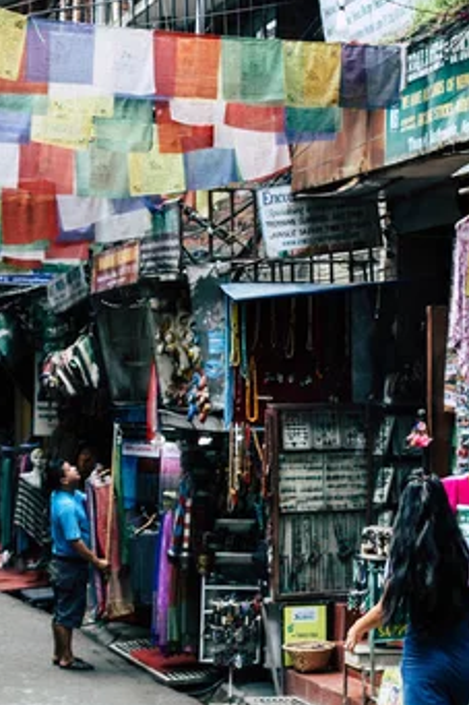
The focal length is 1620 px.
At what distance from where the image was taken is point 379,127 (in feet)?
40.0

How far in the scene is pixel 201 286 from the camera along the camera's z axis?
13799mm

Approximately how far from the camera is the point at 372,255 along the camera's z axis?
46.5 ft

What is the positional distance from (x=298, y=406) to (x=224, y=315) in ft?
3.60

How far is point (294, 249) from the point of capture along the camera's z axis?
13.8 meters

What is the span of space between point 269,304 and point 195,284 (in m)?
0.85

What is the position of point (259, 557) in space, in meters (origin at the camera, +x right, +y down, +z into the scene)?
(0.21, 1.69, 13.37)

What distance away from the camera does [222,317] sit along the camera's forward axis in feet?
44.3

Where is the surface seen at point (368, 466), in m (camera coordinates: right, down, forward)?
(1.09, 0.92, 13.17)

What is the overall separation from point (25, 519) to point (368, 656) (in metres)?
10.8

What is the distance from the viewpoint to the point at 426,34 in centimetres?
1171

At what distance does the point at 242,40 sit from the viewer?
11.0 meters

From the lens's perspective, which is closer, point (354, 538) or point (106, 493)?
point (354, 538)

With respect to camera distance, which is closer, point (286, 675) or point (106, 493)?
point (286, 675)

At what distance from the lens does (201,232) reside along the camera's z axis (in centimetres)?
1593

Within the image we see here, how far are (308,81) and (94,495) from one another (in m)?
6.88

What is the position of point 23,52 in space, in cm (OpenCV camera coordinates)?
(-129, -184, 995)

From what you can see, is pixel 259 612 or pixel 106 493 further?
pixel 106 493

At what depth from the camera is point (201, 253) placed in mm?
15677

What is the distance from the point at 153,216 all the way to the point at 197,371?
1.67m

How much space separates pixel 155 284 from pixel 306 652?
193 inches
